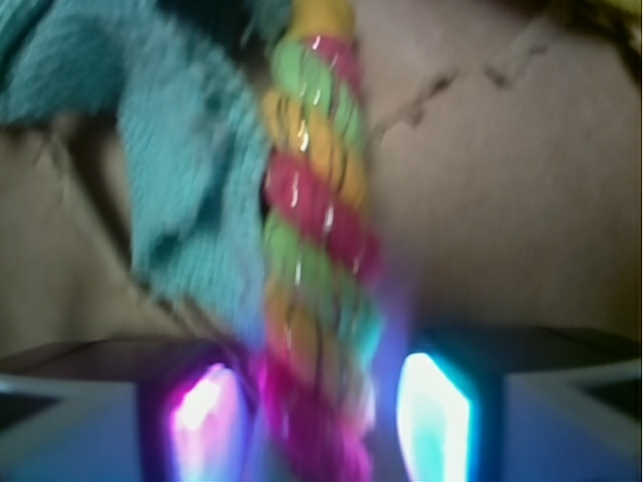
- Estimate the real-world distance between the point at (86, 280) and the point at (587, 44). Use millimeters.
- approx. 114 mm
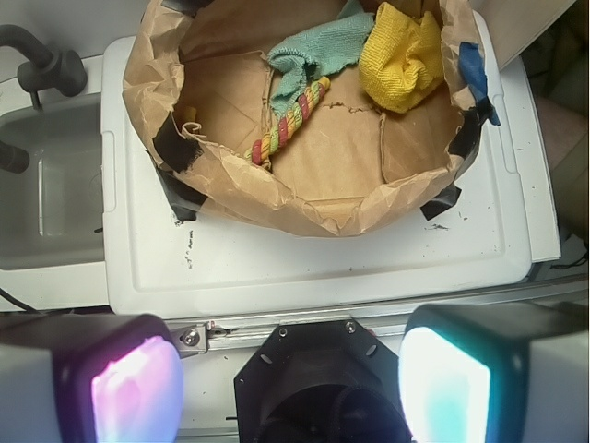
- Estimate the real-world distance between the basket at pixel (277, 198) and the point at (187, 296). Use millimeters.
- approx. 164 mm
